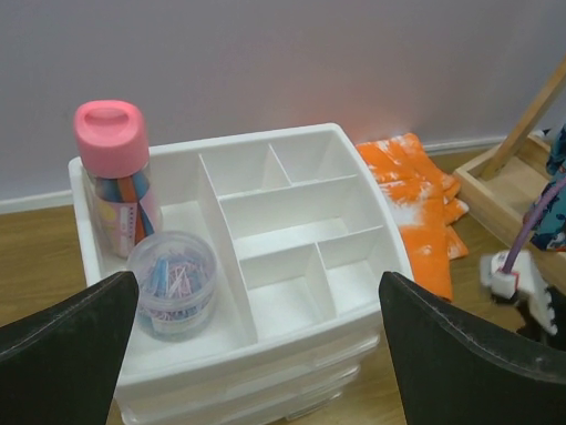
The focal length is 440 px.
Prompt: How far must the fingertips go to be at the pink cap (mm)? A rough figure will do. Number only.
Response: 161

